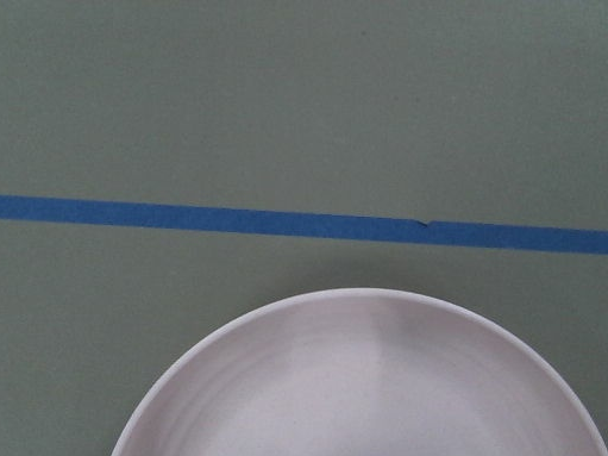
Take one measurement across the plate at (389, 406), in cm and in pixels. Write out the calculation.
Actual size: about 17.8 cm
Opposite edges: (124, 429), (596, 429)
Apparent size = 596 - 124 = 472 px
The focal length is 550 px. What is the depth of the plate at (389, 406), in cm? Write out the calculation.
Depth = focal length * actual size / apparent size = 550 * 17.8 / 472 = 20.7 cm
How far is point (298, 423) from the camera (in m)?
0.229
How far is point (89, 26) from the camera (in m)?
0.232
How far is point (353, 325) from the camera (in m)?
0.219
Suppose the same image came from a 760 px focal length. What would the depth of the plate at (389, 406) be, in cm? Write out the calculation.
Depth = focal length * actual size / apparent size = 760 * 17.8 / 472 = 28.7 cm
